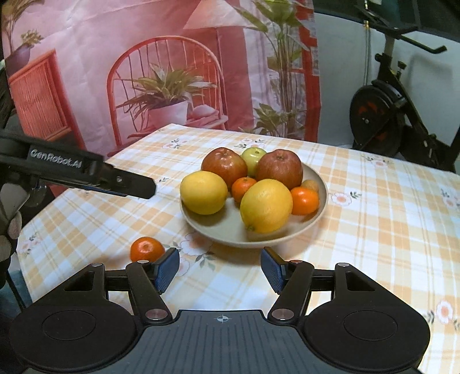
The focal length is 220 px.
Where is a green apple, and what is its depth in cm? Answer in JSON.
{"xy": [251, 155], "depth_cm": 31.6}
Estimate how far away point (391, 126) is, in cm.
86.1
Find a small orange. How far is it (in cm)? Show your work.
Position in the image: (305, 199)
Edges: (304, 187), (306, 215)
Apparent span = √((306 − 304)² + (215 − 187)²) = 28 px
Real span ≈ 3.3 cm
Depth = focal length × real span ÷ apparent span = 220 × 3.3 ÷ 28 = 25.9 cm
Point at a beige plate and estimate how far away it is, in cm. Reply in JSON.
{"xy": [224, 227], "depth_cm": 26.2}
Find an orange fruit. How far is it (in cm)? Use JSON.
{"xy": [144, 248], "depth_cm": 21.5}
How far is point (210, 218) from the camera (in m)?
0.278
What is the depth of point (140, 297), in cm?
6.6
